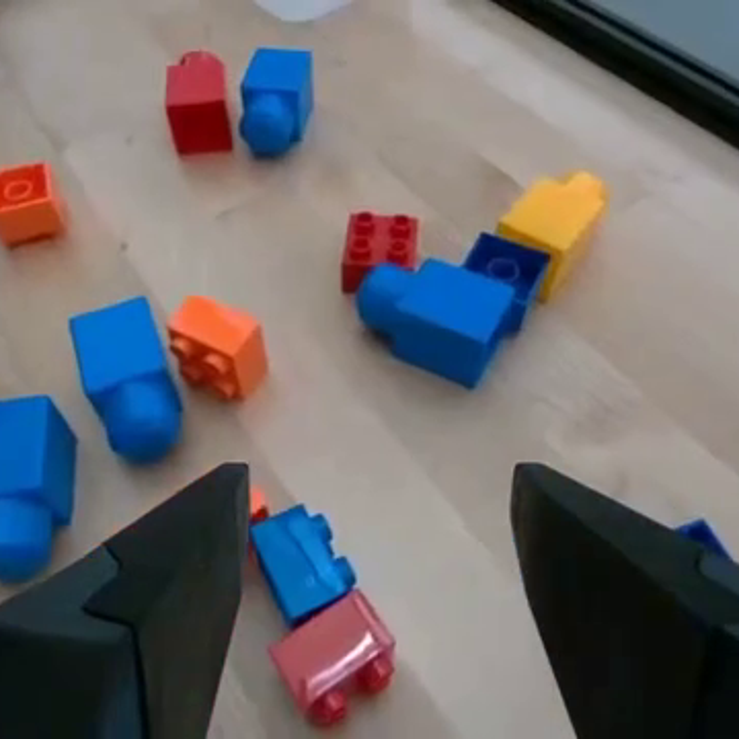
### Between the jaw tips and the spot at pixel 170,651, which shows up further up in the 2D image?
In the 2D image, the jaw tips appear further up.

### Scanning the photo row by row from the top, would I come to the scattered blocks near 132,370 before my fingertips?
Yes.

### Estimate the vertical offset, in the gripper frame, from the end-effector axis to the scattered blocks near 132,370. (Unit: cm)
Move the gripper 2.9 centimeters down.

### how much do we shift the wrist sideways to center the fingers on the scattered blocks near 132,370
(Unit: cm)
7.9 centimeters to the left, roughly.

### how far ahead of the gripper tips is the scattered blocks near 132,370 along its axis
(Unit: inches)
I'd say 5.3 inches.

